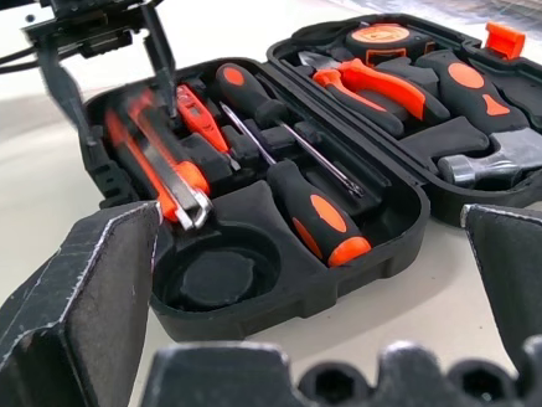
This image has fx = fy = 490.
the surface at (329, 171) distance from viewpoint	276 millimeters.
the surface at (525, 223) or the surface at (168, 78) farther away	The surface at (168, 78).
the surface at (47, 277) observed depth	65 millimeters.
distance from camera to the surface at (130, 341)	79 millimeters.
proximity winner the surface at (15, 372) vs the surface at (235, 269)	The surface at (15, 372).
